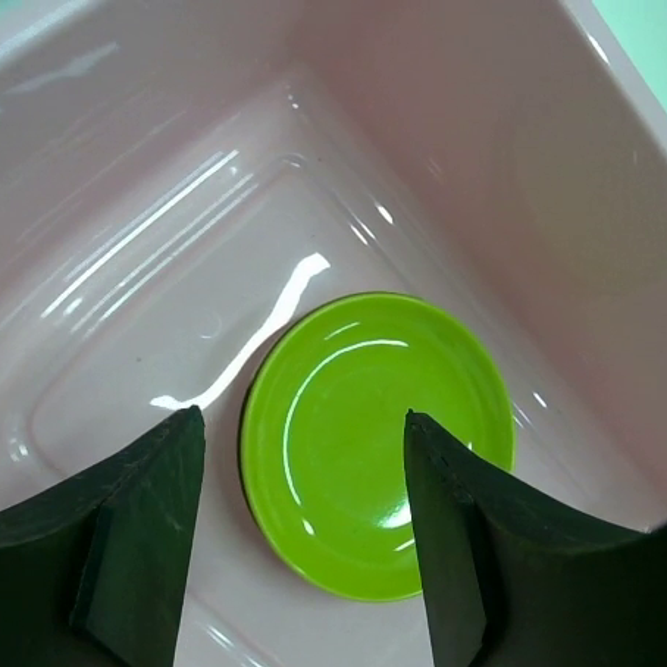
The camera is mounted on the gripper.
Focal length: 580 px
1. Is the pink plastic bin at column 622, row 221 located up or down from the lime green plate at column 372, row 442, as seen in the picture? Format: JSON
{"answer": "up"}
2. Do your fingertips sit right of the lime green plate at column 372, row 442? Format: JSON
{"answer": false}
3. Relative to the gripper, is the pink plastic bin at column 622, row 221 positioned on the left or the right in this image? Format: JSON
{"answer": "right"}
